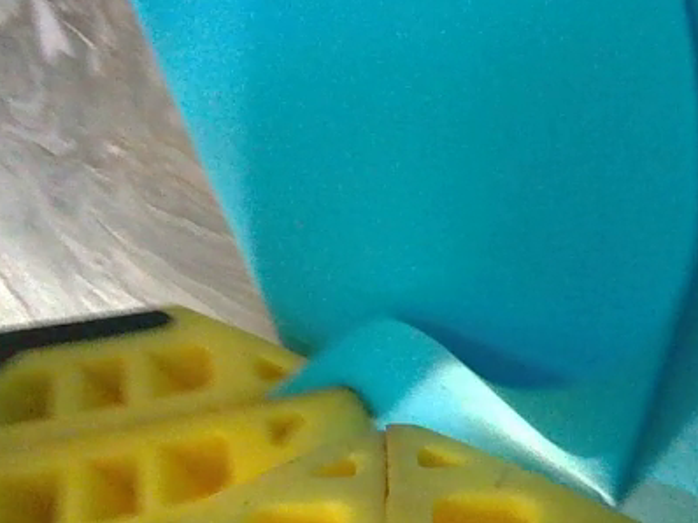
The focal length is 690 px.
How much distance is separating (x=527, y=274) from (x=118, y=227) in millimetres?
140

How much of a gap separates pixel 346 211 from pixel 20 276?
0.26 meters

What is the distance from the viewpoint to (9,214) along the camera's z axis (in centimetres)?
29.2

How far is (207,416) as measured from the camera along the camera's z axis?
109mm

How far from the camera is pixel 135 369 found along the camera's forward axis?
119 mm

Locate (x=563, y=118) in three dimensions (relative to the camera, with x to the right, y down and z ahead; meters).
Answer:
(0.023, -0.015, 0.071)

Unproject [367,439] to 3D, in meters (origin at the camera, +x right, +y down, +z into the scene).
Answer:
(0.002, 0.022, 0.089)

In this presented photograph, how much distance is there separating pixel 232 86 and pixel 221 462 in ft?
0.20

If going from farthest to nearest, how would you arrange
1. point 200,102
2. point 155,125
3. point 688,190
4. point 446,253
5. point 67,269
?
point 67,269 > point 155,125 > point 200,102 > point 446,253 > point 688,190

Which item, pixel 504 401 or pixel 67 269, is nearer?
pixel 504 401

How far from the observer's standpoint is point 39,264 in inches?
11.12

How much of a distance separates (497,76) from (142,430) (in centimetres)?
7.4

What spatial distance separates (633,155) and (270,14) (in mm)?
61

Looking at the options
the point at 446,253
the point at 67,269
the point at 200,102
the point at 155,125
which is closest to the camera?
the point at 446,253

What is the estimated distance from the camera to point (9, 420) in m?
0.11

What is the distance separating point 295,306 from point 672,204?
8.1 centimetres

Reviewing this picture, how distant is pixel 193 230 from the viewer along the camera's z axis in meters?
0.16

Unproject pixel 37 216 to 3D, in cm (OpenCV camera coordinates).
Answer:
(-11.5, -1.7, 25.8)

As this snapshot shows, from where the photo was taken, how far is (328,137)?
0.340 feet

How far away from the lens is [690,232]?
0.07 m

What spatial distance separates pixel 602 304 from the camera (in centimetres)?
7.6

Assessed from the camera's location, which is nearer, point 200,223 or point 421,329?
point 421,329

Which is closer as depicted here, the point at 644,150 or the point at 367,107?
the point at 644,150
